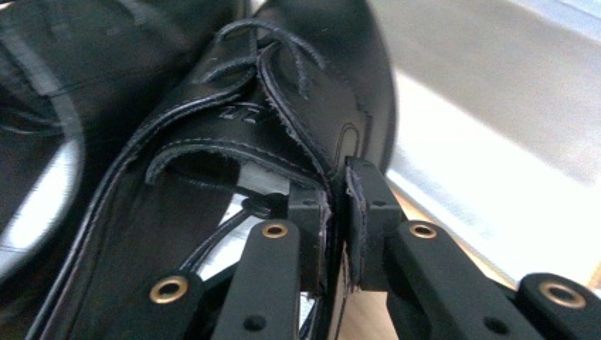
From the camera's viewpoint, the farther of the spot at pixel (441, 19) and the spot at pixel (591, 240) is the spot at pixel (441, 19).
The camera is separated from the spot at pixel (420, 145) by 20 cm.
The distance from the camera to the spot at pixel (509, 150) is 20 cm.
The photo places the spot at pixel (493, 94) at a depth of 22 cm.
